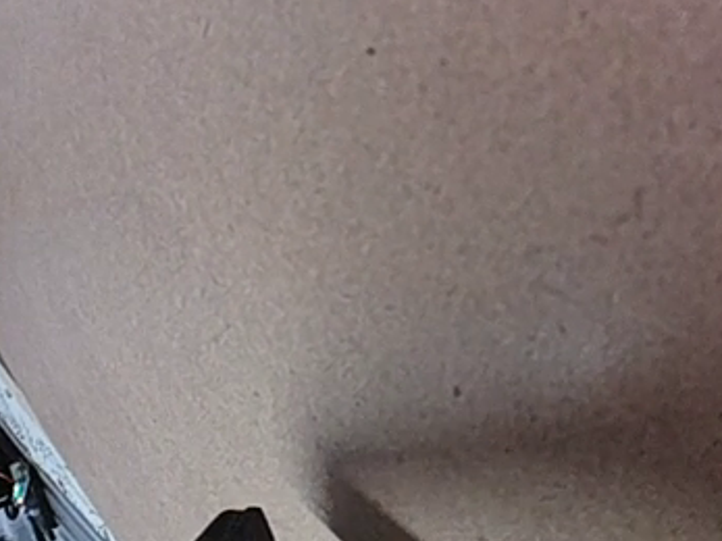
- the surface at (352, 338) depth (centimetres): 10
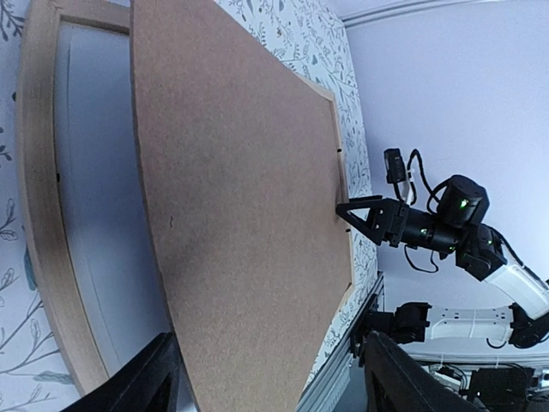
- the surface at (307, 193) depth (centimetres): 31
